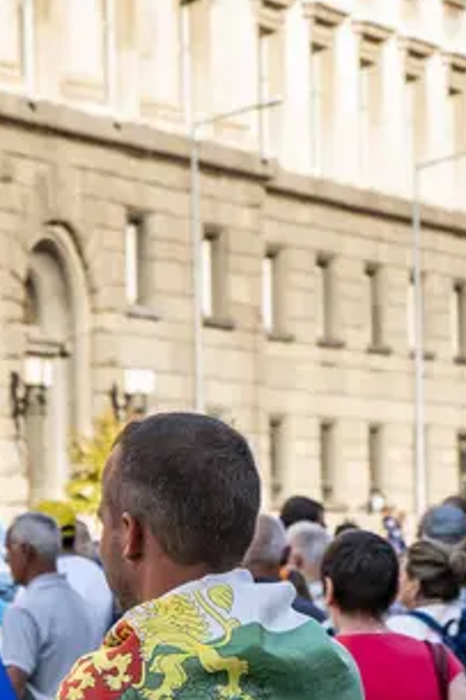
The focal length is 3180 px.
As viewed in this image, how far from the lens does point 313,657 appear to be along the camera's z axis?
482cm

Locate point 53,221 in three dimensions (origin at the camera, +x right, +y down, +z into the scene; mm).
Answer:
(-2521, -1810, 44820)

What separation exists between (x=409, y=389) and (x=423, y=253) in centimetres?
264

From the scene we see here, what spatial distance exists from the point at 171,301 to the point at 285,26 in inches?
301

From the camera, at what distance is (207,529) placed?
4.73 metres

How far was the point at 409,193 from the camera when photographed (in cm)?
5914

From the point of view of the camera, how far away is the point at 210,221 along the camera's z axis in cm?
4947

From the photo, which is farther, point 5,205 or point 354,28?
point 354,28

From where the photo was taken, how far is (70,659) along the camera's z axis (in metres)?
12.0

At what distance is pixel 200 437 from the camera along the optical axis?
4721mm

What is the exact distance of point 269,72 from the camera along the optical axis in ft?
175

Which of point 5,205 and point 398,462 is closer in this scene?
point 5,205

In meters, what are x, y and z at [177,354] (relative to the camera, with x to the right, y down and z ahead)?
(-0.83, 0.07, 48.11)

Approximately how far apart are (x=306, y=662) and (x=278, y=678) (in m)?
0.09

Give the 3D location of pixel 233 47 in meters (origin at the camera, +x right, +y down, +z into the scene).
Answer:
(0.00, -4.87, 51.35)

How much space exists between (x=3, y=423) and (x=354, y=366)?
14422mm

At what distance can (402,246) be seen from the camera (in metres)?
58.3

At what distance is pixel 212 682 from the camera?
4628 millimetres

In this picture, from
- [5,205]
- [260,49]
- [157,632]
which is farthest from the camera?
[260,49]

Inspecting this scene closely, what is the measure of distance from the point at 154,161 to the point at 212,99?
283 centimetres

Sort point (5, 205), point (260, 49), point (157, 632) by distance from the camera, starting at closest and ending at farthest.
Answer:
point (157, 632), point (5, 205), point (260, 49)

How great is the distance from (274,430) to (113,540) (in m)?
48.1

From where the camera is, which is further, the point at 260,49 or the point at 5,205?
the point at 260,49
